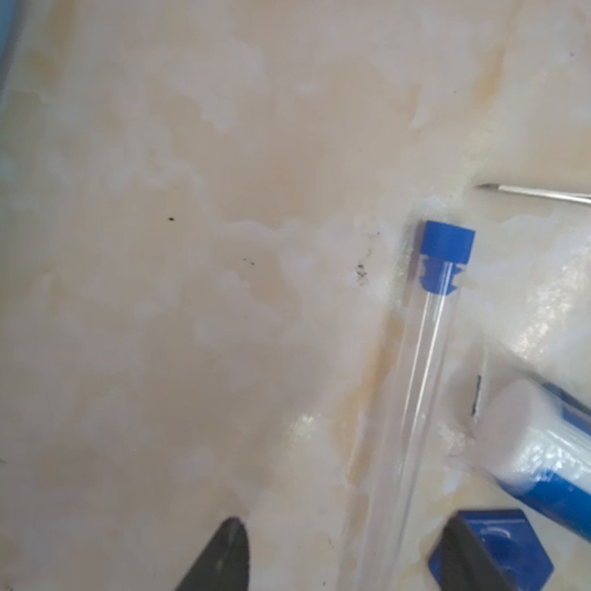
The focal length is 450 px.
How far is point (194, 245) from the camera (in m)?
0.15
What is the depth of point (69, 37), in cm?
14.0
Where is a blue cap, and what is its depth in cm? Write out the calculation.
Location: (501, 526)
Edges: (488, 509), (545, 584)
Size in pixels = sqrt((545 - 488)^2 + (584 - 509)^2) = 94 px
Actual size ≈ 3.3 cm
Distance from the camera = focal length * actual size / size in pixels = 450 * 3.3 / 94 = 15.8 cm
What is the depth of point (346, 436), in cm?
15.8
